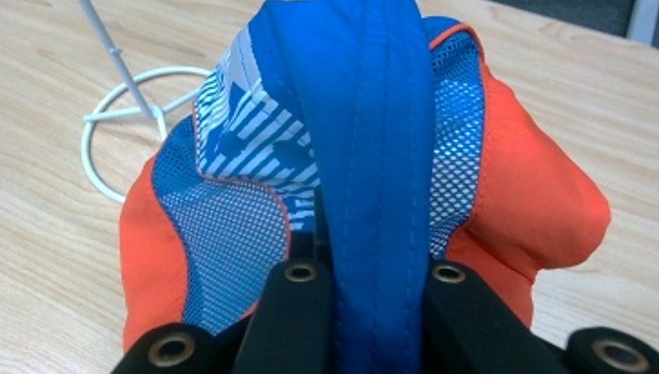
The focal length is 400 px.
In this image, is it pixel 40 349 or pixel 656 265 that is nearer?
pixel 40 349

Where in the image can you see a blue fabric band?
(376, 276)

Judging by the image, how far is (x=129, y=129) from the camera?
1.020 ft

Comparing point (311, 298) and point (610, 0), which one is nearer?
point (311, 298)

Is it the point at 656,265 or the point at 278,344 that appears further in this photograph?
the point at 656,265

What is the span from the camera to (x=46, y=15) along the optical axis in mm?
372

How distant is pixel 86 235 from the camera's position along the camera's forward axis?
0.877 feet

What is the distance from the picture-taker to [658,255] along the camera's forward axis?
0.914ft

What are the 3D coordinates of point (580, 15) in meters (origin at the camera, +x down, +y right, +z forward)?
(-0.583, 0.850, 1.383)

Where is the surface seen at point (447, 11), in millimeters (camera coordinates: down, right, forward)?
(-172, 115, 395)

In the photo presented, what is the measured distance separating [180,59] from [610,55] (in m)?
0.394

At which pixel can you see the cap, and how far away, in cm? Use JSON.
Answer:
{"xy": [363, 149], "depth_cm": 8.5}

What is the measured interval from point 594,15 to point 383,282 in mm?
1697

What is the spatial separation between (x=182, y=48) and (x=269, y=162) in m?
0.298

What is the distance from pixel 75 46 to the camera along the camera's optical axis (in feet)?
1.161

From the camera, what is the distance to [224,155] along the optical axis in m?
0.119

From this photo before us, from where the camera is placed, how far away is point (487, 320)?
0.063 metres

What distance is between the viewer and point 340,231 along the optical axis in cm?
7.9

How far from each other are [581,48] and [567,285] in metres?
0.238
